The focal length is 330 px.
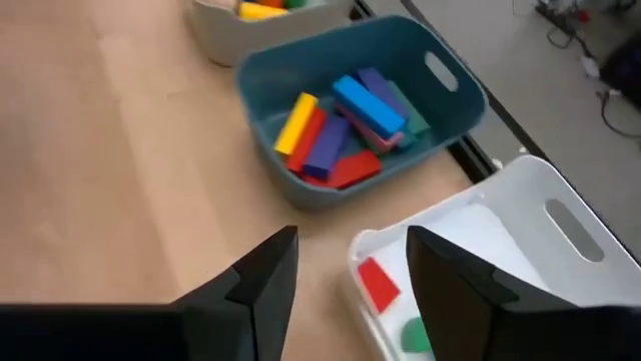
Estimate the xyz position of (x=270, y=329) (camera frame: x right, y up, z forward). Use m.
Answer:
(-0.011, -0.033, 0.072)

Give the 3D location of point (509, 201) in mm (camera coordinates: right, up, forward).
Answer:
(174, -17, 298)

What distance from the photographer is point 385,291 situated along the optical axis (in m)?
0.258

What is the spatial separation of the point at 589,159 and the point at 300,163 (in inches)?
69.70

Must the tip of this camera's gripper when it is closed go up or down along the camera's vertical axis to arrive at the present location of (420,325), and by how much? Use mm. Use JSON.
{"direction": "down", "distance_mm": 92}

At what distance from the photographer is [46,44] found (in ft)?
1.119

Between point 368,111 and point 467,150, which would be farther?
point 467,150

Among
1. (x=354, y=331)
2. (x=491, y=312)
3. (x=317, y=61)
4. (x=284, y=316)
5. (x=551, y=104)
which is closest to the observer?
(x=491, y=312)

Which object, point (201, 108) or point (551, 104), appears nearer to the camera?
point (201, 108)

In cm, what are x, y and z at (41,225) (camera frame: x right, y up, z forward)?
(-22.8, -3.5, 26.0)

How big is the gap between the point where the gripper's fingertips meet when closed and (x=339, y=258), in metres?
0.181

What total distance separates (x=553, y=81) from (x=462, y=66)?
1.877m

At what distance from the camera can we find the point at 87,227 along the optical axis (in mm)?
264

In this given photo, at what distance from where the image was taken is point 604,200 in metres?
1.411

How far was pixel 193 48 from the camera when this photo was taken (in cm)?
36.9

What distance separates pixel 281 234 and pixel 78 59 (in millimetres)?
373

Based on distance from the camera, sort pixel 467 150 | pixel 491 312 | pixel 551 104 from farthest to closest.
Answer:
pixel 551 104 > pixel 467 150 > pixel 491 312

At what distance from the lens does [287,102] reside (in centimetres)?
33.2

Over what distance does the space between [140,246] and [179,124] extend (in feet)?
0.407

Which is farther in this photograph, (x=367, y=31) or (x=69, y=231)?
(x=367, y=31)

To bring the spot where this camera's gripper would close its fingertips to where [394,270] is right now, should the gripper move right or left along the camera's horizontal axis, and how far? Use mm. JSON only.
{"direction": "right", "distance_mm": 53}

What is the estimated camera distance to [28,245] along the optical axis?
9.91 inches

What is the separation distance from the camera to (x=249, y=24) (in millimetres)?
322

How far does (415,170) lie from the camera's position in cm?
33.6

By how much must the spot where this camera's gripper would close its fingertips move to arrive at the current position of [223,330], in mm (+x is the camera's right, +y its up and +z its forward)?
(-25, -3, -61)

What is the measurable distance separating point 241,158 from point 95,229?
0.443 ft

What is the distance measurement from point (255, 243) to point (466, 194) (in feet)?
0.606
